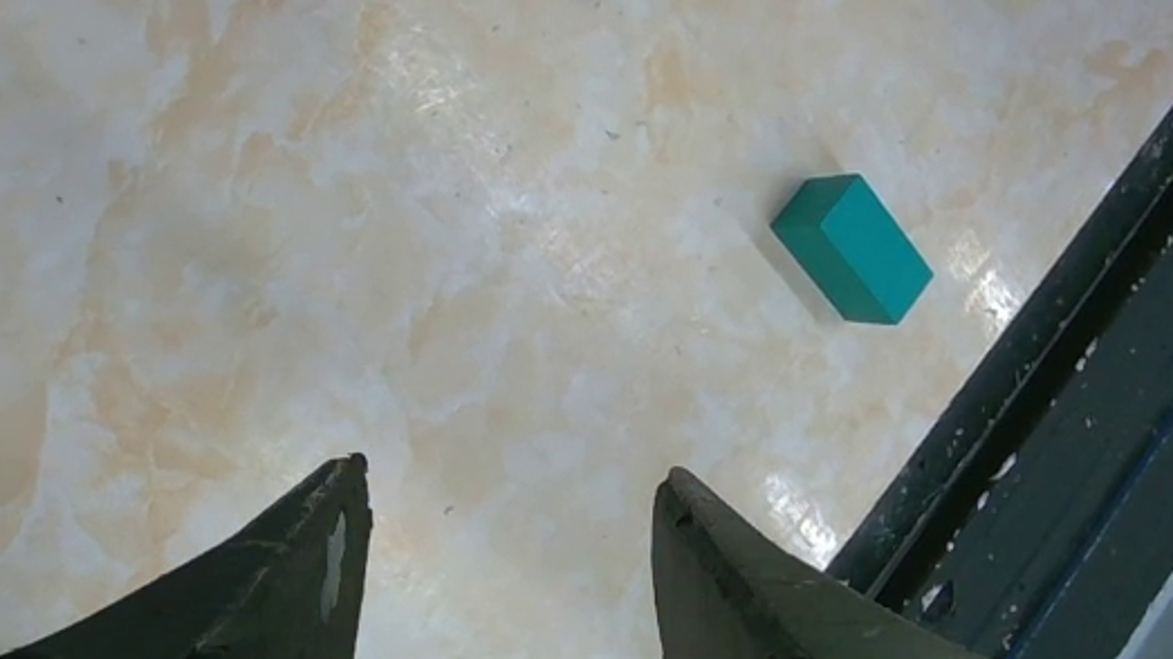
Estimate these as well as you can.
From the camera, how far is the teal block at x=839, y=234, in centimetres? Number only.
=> 32.1
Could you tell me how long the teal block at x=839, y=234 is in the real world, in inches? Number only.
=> 2.2
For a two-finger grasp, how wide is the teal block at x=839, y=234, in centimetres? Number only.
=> 3.3
